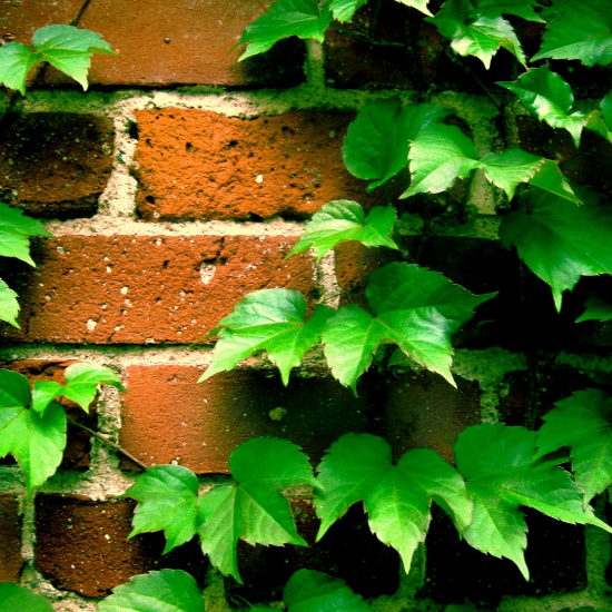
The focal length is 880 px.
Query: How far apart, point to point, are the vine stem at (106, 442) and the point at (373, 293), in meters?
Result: Around 0.184 meters, point to point.
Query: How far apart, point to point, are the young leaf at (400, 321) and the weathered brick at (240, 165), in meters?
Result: Around 0.145 meters, point to point.
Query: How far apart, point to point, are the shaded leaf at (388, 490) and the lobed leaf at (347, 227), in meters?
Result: Around 0.148 meters, point to point.
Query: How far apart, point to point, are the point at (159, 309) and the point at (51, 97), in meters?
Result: Around 0.150 meters, point to point.
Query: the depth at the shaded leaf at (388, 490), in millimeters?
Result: About 483 millimeters.
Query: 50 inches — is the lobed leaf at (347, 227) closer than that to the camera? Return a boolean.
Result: true
